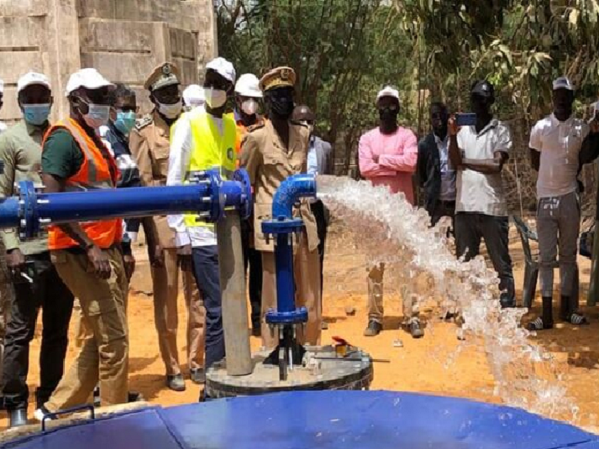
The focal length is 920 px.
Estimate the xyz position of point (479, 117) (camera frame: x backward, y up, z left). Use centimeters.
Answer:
(-687, 80, -134)

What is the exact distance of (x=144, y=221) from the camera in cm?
527

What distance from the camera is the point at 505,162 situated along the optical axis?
697 cm

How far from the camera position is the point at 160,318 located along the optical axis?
573 cm

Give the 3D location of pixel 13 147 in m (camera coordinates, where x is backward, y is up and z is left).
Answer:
(-4.80, 0.40, 1.48)

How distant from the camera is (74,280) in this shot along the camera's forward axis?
165 inches

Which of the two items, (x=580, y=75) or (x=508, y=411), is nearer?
(x=508, y=411)

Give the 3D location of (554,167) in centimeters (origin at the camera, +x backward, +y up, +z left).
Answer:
(-667, 42, -185)

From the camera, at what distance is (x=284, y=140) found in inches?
203

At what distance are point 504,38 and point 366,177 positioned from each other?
1460 millimetres

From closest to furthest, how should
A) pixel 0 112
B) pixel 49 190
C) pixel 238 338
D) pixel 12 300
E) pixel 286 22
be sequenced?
pixel 238 338 → pixel 49 190 → pixel 12 300 → pixel 0 112 → pixel 286 22

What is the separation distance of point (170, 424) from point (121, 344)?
78.9 inches

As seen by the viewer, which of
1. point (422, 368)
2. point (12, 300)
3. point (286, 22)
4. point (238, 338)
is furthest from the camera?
point (286, 22)

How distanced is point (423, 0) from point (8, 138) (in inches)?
110

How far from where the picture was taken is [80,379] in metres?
4.32

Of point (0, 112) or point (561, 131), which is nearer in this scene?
point (561, 131)

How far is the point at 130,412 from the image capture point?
2444 millimetres

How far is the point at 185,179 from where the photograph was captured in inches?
200

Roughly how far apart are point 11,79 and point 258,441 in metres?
7.18

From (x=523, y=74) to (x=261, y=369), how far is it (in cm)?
300

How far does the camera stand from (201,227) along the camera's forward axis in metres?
5.02

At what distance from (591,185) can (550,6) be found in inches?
282

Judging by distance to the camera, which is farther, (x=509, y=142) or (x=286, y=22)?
(x=286, y=22)
